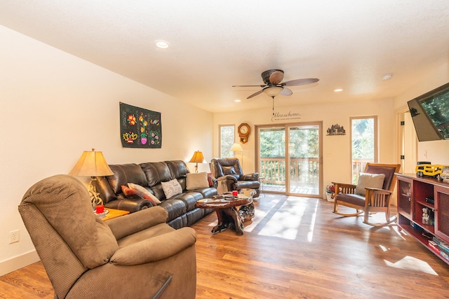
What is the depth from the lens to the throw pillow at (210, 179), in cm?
437.1
